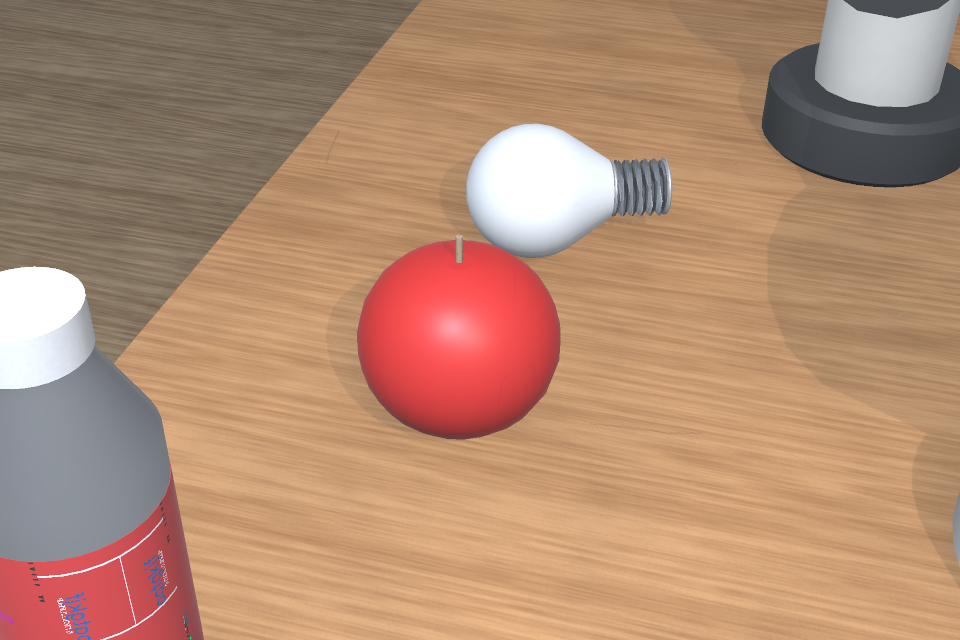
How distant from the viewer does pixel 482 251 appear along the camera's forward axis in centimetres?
43.1

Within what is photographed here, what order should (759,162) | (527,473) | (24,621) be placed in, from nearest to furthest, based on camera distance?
(24,621) → (527,473) → (759,162)

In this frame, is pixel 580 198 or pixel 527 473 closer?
pixel 527 473

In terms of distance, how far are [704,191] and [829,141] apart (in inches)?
2.59

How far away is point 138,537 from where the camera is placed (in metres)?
0.300

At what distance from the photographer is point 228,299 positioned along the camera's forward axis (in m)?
0.521

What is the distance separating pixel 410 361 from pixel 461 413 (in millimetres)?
26

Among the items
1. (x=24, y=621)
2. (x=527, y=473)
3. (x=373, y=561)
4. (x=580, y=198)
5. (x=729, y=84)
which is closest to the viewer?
(x=24, y=621)

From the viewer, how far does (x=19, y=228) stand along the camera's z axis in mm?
2014

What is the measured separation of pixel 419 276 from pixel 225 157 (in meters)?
1.874

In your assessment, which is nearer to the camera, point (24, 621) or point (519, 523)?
point (24, 621)

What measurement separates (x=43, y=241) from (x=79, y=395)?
1.817 meters

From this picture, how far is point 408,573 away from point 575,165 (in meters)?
0.201

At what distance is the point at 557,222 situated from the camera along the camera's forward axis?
20.30 inches

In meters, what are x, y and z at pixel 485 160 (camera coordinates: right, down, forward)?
(0.002, -0.069, 0.521)

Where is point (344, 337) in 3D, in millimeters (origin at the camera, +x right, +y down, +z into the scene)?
(-56, 7, 500)

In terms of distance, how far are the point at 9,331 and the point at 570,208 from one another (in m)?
0.290

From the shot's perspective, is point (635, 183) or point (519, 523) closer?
point (519, 523)

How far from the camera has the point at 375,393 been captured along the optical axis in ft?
1.419

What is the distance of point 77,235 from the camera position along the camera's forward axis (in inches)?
78.69

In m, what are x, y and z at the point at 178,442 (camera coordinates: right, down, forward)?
(-0.111, 0.045, 0.447)

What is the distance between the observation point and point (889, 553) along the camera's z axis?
0.407 meters

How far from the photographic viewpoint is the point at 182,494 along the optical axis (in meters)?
0.426
